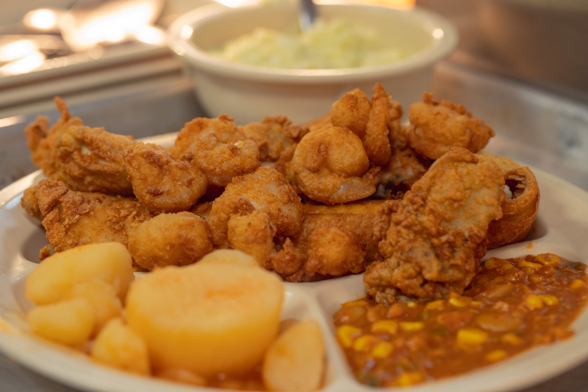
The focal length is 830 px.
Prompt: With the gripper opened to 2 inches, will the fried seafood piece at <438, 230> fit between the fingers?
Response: yep

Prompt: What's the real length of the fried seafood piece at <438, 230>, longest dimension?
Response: approximately 2.6 inches

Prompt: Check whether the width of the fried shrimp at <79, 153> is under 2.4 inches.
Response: yep

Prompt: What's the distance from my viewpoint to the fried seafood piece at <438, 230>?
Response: approximately 12.3 inches

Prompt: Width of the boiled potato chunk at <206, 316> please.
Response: approximately 2.0 inches

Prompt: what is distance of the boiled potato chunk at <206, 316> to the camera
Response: approximately 10.6 inches

